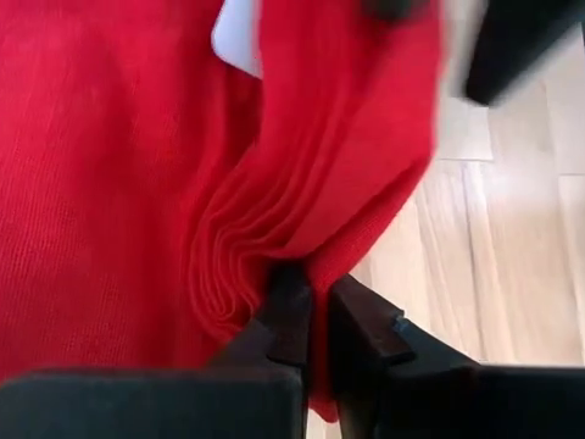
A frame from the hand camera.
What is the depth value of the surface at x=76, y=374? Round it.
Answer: 3 centimetres
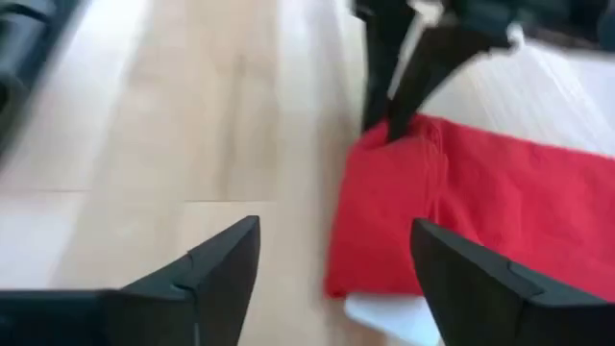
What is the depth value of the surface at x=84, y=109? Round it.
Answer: 18 centimetres
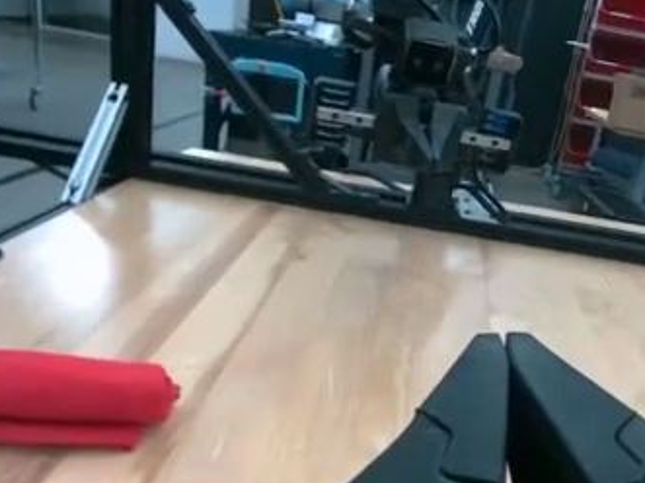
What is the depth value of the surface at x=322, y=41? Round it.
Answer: 237 centimetres
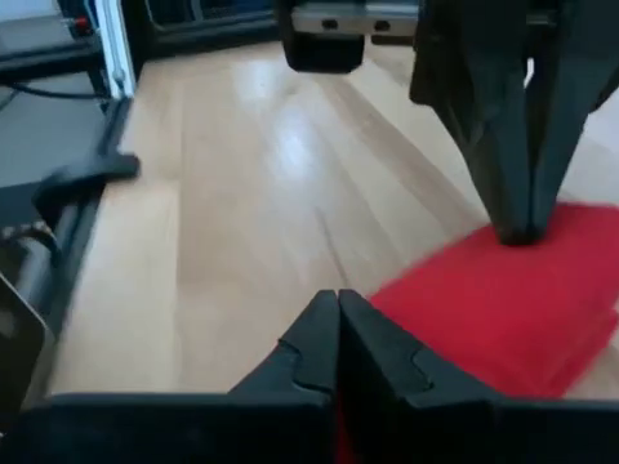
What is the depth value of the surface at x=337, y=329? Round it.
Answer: 8 centimetres
